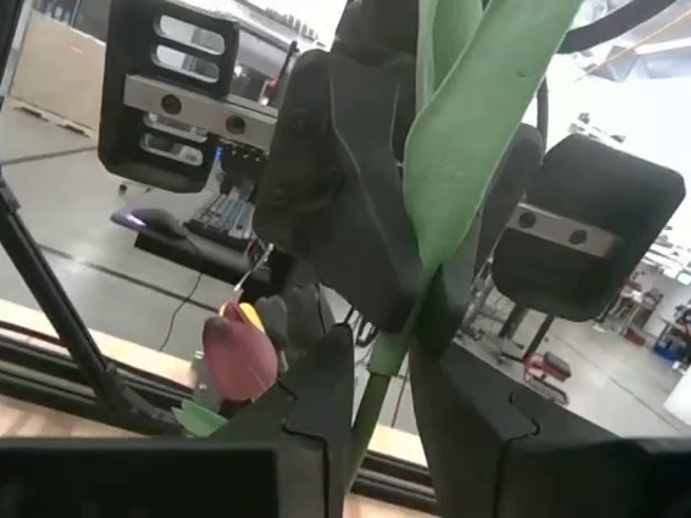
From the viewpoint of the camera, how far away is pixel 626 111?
162.03 inches

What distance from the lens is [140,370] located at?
0.618m

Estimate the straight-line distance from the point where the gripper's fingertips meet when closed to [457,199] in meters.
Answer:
0.038

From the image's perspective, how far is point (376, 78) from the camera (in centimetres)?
12.6

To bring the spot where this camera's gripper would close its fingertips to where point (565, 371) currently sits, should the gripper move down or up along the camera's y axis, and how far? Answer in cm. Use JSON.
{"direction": "down", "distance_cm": 96.2}

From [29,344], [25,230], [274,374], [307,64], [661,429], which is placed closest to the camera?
[307,64]

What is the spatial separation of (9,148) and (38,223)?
1509 mm

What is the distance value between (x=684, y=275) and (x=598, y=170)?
5.181 meters

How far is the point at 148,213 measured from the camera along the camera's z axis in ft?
3.194

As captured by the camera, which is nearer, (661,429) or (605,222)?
(605,222)

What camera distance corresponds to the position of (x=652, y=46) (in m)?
3.662

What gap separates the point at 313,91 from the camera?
0.409 ft

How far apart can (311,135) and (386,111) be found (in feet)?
0.070

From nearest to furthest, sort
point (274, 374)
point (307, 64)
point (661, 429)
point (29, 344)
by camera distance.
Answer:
point (307, 64) → point (274, 374) → point (29, 344) → point (661, 429)

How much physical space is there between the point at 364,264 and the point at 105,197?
168.60 inches

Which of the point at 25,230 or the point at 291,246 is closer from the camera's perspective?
the point at 291,246

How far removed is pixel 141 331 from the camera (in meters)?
2.278

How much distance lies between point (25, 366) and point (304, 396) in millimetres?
583

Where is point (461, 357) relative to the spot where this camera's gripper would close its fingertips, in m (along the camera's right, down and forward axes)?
(0.013, -0.001, -0.023)

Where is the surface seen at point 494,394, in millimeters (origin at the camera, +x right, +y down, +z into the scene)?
(23, 21, 71)

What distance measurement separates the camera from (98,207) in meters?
3.571

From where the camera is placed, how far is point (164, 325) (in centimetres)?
243.0

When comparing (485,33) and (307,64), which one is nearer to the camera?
(485,33)

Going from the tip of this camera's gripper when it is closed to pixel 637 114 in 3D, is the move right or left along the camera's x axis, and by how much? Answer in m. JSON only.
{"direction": "right", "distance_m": 2.538}

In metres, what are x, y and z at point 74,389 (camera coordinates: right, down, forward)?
(-0.306, 0.147, 0.517)

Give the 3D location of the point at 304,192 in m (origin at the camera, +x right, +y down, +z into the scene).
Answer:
(-0.012, -0.019, 0.134)

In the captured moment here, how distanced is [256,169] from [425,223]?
86 mm
